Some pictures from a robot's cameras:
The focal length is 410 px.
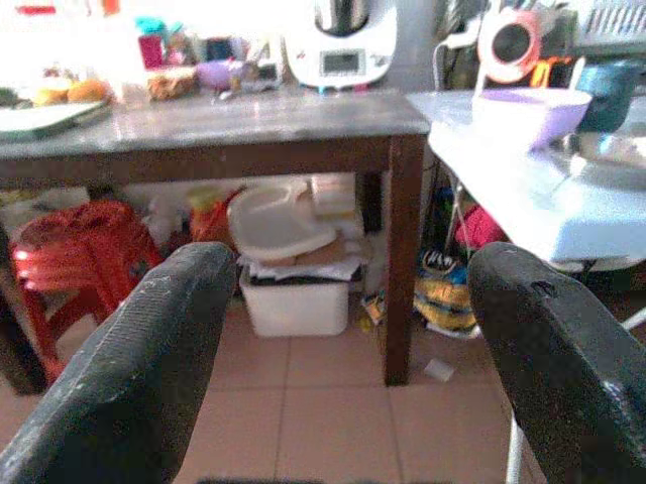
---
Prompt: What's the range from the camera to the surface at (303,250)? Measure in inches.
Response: 47.7 inches

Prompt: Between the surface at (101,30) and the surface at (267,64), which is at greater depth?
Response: the surface at (267,64)

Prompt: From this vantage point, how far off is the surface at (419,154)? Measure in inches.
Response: 30.2 inches

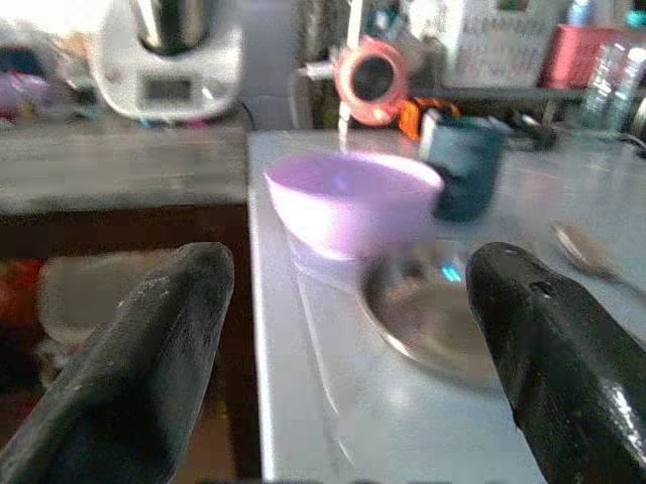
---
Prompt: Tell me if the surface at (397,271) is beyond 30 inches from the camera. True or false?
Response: false

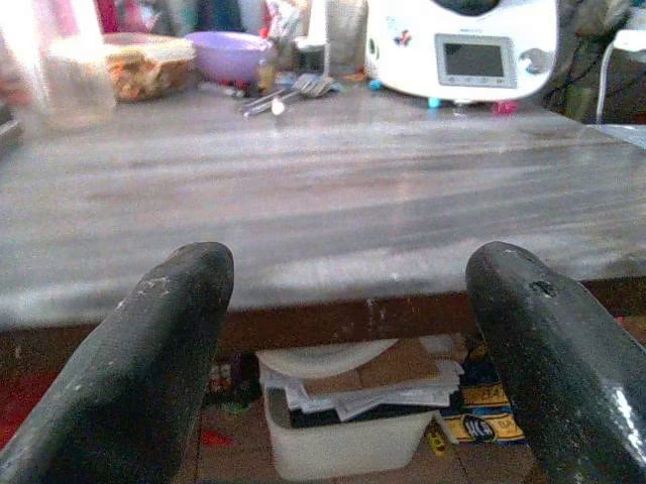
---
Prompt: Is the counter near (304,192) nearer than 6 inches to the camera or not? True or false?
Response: false

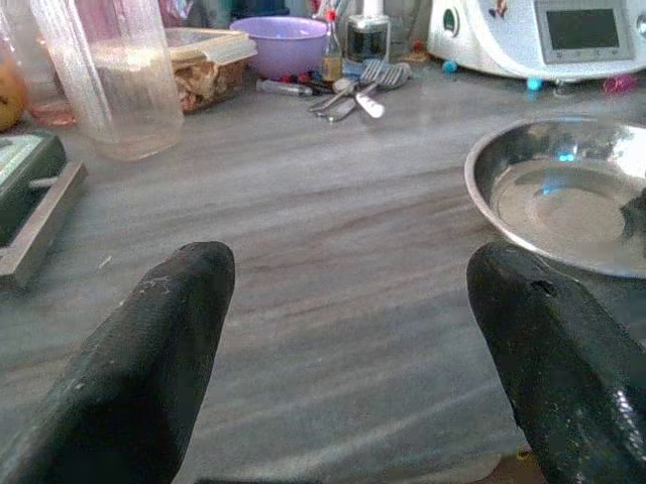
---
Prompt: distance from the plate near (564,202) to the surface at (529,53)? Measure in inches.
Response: 12.1 inches

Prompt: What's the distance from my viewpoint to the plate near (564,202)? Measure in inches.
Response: 10.6 inches

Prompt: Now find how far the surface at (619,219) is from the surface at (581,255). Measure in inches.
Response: 2.1 inches

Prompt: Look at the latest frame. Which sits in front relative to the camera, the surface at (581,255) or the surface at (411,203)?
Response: the surface at (581,255)

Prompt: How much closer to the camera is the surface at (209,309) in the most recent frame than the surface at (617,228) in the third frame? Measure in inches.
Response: 8.9 inches

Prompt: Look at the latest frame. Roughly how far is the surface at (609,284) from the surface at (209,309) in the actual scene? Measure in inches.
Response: 8.1 inches

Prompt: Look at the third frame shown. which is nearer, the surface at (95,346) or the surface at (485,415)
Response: the surface at (95,346)

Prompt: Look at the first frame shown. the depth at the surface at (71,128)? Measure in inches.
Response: 33.6 inches

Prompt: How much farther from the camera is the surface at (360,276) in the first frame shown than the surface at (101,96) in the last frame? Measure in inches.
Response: 34.9 inches

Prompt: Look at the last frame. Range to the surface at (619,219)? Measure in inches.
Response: 10.0 inches

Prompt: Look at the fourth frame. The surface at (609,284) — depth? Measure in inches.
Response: 8.1 inches

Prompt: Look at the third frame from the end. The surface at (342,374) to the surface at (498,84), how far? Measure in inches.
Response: 32.3 inches

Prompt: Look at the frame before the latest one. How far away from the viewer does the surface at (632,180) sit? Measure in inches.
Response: 15.6 inches

